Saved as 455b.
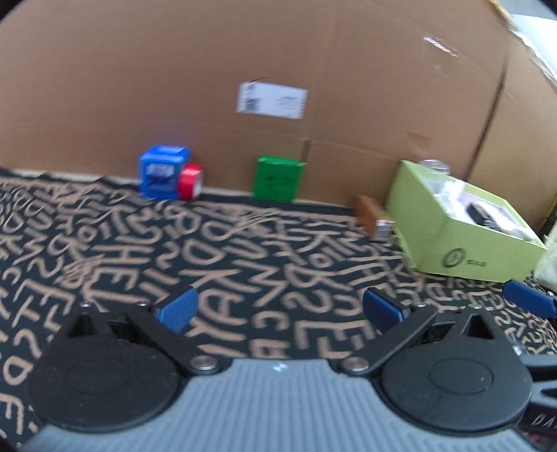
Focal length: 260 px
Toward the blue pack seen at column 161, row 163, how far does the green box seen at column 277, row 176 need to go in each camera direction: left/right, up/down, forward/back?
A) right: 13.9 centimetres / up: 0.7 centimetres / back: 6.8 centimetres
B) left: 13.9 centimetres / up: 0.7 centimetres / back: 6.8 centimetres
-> B) left: 13.9 centimetres / up: 0.7 centimetres / back: 6.8 centimetres
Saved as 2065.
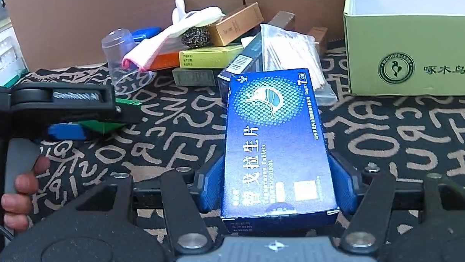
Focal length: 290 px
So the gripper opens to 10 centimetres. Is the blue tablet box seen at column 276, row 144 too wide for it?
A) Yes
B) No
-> B) No
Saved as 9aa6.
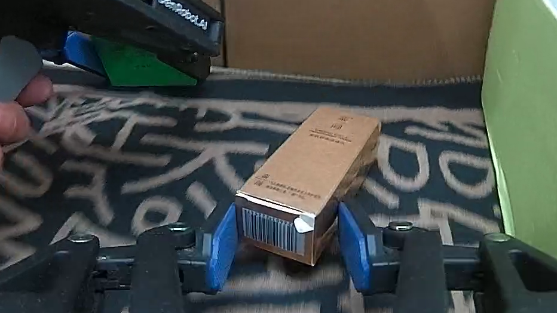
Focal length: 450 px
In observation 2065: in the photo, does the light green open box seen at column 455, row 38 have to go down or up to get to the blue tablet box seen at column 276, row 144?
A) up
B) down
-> B) down
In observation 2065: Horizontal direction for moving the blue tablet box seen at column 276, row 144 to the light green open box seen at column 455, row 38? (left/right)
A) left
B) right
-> B) right
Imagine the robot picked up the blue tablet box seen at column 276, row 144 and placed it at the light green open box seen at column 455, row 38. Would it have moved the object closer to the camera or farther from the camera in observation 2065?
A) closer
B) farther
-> B) farther
